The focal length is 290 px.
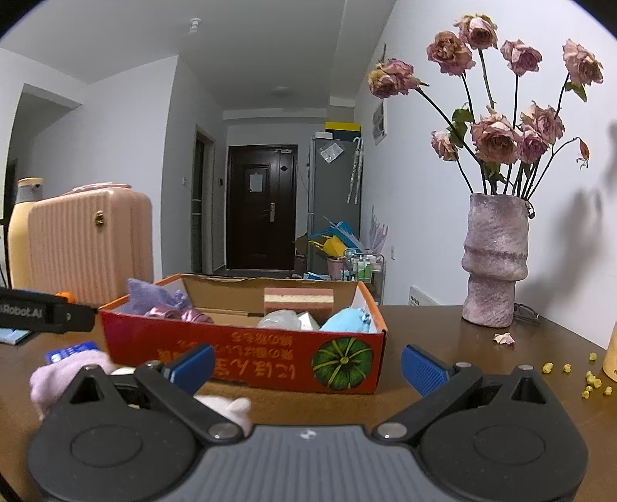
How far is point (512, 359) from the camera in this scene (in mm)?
326

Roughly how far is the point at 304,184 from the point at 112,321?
4.631 metres

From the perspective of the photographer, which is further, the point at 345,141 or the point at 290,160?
the point at 290,160

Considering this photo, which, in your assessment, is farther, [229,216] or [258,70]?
[229,216]

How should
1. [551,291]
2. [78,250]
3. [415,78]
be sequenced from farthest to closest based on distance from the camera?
1. [551,291]
2. [78,250]
3. [415,78]

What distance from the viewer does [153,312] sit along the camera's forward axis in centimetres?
29.4

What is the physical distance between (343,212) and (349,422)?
2.908 m

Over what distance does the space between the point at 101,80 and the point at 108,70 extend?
20.1cm

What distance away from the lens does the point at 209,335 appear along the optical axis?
26.9cm

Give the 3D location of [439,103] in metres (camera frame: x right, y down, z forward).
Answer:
(0.581, -0.782, 1.010)

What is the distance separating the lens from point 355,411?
249 millimetres

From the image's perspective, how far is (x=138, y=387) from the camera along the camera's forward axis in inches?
2.95

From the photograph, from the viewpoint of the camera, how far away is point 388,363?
1.132 ft

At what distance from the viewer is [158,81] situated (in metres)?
2.164

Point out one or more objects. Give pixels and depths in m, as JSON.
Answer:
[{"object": "red cardboard box", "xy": [247, 350], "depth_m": 0.270}]

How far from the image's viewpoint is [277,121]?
13.969ft

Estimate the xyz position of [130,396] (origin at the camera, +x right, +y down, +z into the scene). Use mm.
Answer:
(-59, 38, 75)

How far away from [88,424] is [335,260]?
2557 millimetres
